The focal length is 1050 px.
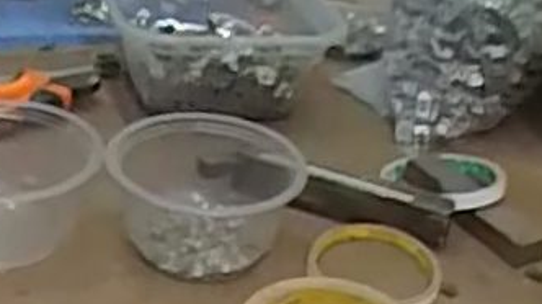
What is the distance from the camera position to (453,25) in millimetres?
780

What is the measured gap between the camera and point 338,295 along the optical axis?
58.9 centimetres

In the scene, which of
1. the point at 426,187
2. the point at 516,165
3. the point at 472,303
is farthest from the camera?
the point at 516,165

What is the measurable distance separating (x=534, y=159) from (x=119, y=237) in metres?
0.337

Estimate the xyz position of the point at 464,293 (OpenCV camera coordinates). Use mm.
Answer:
(119, 87, 640)

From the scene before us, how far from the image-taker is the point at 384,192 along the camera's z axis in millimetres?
680

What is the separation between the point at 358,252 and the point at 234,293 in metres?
0.097

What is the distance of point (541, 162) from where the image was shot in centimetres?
79.4

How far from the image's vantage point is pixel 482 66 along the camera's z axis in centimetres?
78.7

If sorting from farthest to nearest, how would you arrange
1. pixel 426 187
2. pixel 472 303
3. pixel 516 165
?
1. pixel 516 165
2. pixel 426 187
3. pixel 472 303

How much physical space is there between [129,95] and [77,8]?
0.128 meters

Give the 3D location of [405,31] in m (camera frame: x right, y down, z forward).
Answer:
(0.106, -0.094, 0.824)

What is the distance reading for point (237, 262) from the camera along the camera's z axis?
2.030 feet

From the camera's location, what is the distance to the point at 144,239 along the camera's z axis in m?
0.635

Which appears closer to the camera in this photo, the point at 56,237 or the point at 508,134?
the point at 56,237

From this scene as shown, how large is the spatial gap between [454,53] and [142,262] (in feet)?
0.981

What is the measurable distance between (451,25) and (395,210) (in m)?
0.177

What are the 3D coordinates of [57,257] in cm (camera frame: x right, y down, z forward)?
(-12.5, 6.2, 62.5)

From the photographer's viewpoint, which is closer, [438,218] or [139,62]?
[438,218]

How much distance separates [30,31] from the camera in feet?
2.902

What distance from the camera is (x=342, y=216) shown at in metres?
0.681

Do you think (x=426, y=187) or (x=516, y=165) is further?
(x=516, y=165)

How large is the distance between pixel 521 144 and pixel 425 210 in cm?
18.1
